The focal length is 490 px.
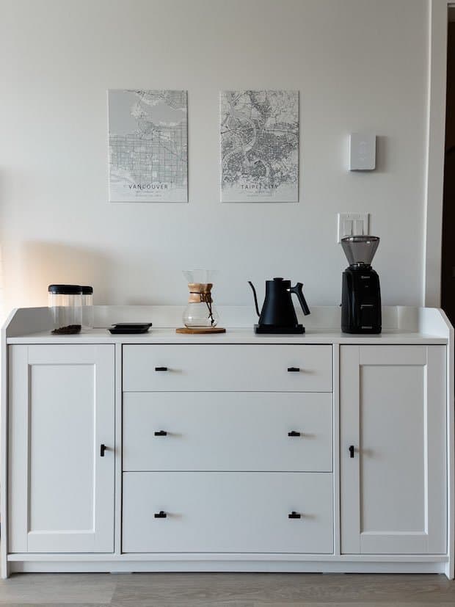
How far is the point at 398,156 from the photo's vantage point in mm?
2289

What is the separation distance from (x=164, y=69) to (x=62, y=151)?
607mm

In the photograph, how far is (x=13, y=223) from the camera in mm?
2318

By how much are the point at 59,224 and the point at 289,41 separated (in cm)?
136

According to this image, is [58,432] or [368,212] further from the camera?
[368,212]

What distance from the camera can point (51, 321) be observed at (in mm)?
2111

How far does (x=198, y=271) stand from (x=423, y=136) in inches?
48.3

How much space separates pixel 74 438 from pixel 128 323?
0.53 metres

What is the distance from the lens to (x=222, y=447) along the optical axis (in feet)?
5.91

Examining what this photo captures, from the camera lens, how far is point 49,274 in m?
2.32

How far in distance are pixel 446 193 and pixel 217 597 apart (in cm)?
287

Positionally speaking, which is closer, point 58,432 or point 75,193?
point 58,432

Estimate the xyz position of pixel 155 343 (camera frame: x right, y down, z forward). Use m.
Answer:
(-0.27, 0.15, 1.81)

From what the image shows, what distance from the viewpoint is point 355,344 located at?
181 cm

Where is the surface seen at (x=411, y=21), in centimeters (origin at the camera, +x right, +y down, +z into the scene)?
(85, -130, 227)

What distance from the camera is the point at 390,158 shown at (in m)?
2.29

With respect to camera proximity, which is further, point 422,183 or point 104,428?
point 422,183

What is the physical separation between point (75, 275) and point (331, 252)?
121 cm

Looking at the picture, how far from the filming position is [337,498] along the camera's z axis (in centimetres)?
179

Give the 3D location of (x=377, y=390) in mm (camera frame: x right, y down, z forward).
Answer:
(553, 319, 1814)

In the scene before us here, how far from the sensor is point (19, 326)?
1892mm
